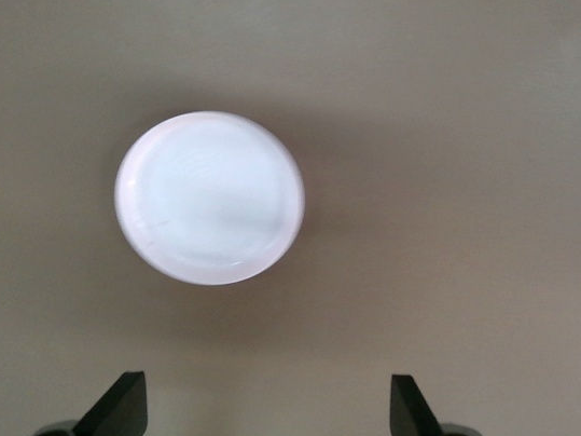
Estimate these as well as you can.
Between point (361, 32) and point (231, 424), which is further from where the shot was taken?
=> point (231, 424)
